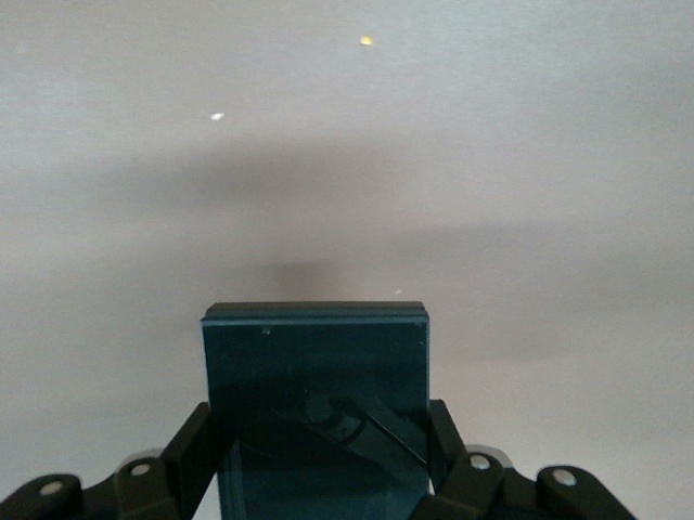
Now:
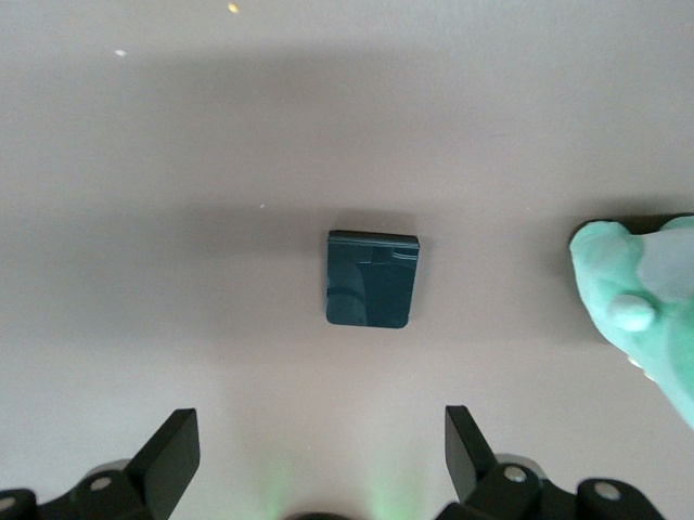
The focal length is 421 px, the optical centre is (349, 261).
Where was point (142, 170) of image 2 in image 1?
[239, 266]
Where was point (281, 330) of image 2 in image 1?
hidden
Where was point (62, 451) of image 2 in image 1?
out of view
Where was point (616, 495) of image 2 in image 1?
on the gripper
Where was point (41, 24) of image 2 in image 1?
[122, 101]
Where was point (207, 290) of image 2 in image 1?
hidden
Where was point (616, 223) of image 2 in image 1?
out of view
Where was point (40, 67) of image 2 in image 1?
[116, 153]
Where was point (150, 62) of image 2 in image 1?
[256, 128]
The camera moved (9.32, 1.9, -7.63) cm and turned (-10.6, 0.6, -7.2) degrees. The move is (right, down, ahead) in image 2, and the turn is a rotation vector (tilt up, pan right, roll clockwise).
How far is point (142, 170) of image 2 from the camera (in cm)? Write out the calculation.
Match in image 1: (239, 266)
Lens distortion: small
Corrected for the turn = (239, 266) rotated by (10.6, -0.6, 7.2) degrees = (237, 173)
Shift in x = 237 − 142 = 95 px
Pixels from centre = 237 − 349 = -112 px
Depth = (focal length × move right − pixels from centre × move ahead) ÷ shift = (421 × 9.32 − (-112) × (-7.63)) ÷ 95 = (3923.72 − 854.56) ÷ 95 = 3069.16 ÷ 95 = 32.3 cm
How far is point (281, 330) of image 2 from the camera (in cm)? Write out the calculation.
Match in image 1: hidden, so can't triangulate
Estimated depth ≈ 38.7 cm
